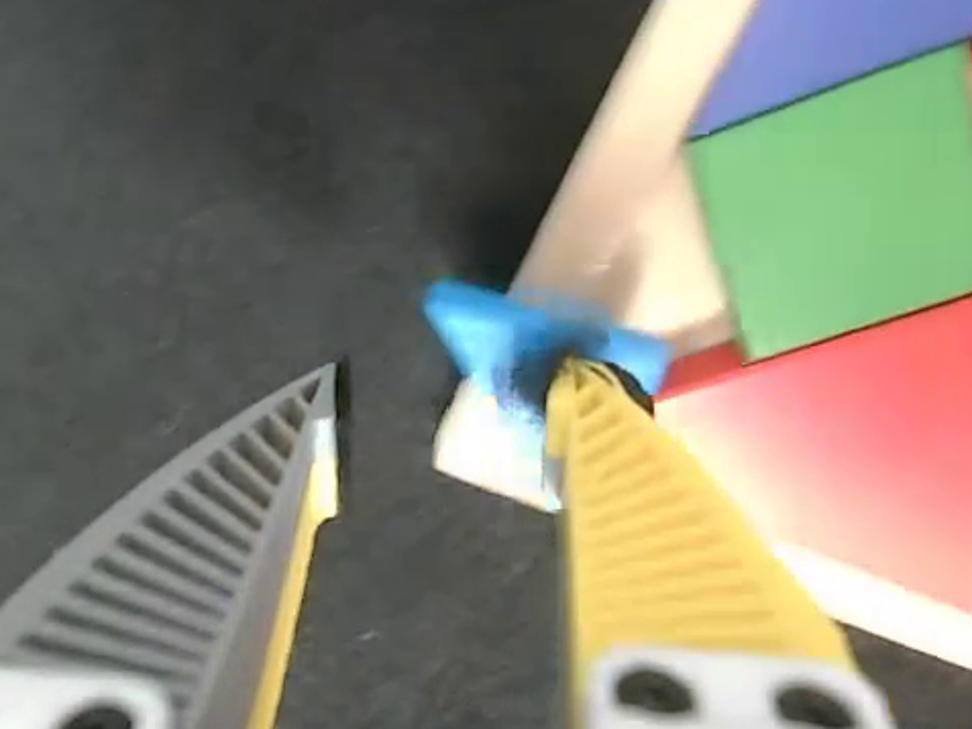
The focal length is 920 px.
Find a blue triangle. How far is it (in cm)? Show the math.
Location: (522, 334)
Edges: (527, 420), (555, 297)
Span in pixels = √((555 − 527)² + (420 − 297)²) = 126 px
True span ≈ 1.8 cm
Distance = focal length × true span / span in pixels = 920 × 1.8 / 126 = 13.1 cm
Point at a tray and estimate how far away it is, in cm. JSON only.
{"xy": [642, 39], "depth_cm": 11.9}
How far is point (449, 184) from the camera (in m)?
0.129
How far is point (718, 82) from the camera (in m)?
0.119
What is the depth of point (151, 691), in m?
0.073
